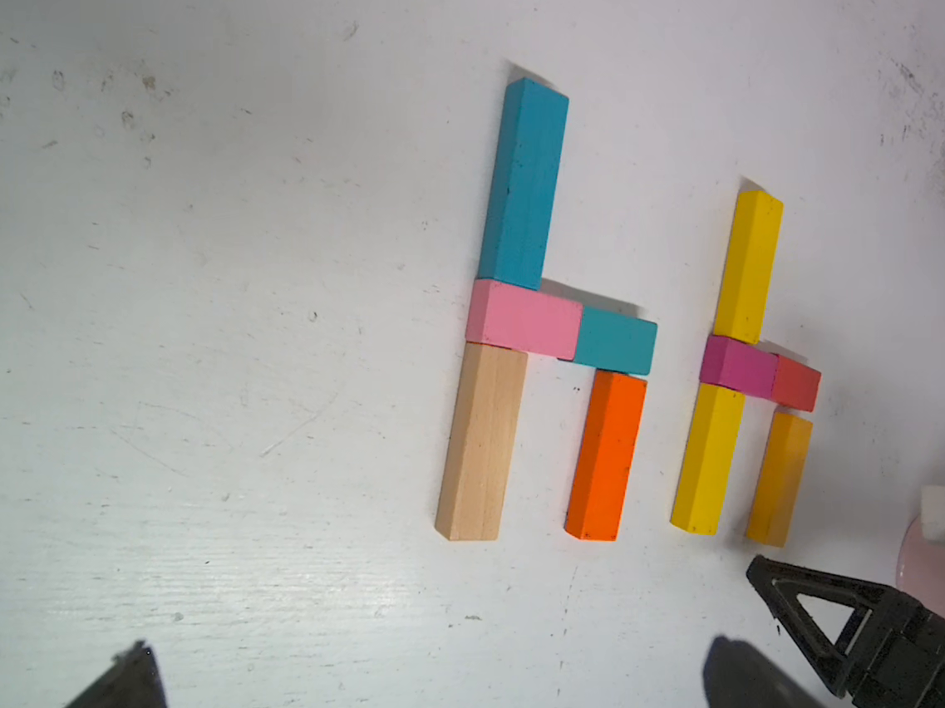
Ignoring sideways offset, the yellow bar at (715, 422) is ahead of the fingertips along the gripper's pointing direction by 0.242 m.
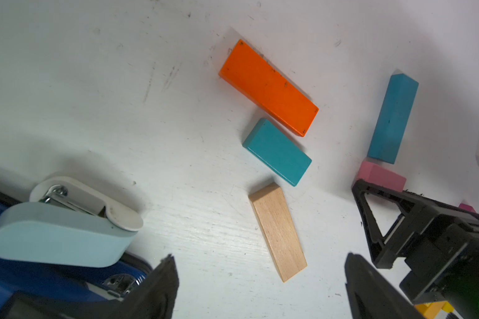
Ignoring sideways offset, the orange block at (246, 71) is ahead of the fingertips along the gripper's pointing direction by 0.110 m.
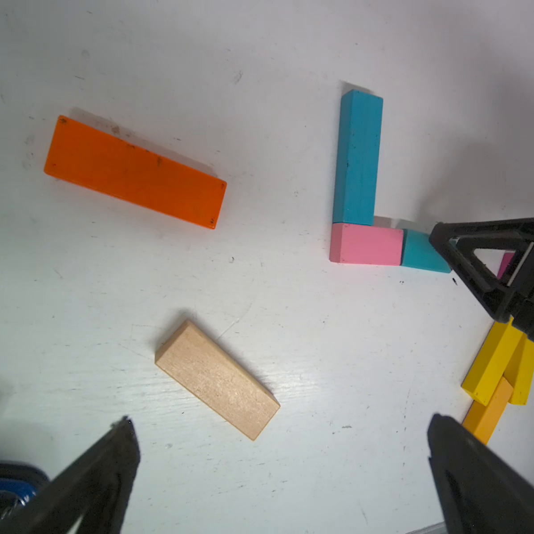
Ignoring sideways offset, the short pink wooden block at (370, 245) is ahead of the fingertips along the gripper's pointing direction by 0.151 m.
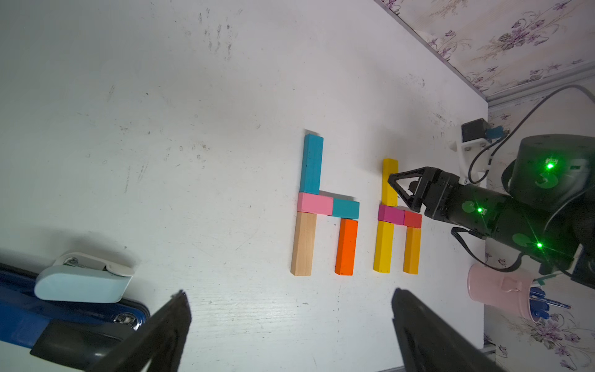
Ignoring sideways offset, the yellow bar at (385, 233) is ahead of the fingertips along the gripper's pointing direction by 0.258 m.
